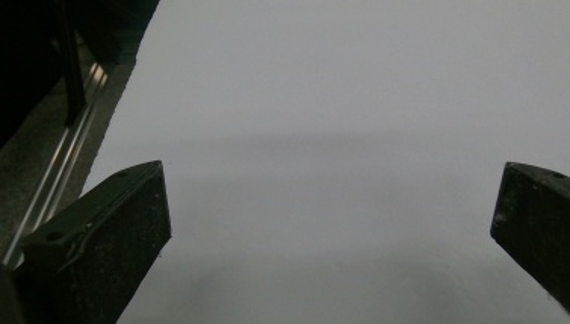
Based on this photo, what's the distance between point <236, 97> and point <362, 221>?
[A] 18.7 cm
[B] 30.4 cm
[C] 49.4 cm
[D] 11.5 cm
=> D
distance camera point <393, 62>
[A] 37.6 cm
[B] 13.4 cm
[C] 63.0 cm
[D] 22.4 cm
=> D
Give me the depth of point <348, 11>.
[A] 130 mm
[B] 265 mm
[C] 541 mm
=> B
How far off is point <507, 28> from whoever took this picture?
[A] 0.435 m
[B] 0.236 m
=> B
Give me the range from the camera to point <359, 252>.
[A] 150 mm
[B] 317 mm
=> A
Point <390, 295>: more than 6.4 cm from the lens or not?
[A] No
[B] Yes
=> B
